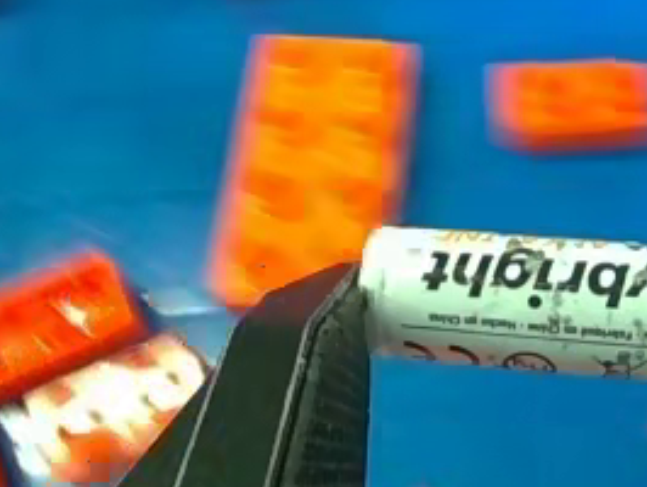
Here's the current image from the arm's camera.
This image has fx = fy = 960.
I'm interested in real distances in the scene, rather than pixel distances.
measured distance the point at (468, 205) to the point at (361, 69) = 0.038m
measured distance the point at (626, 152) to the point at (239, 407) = 0.148m
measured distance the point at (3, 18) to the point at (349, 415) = 0.185m
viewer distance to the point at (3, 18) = 0.239m
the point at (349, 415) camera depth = 0.086m
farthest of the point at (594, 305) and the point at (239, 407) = the point at (594, 305)
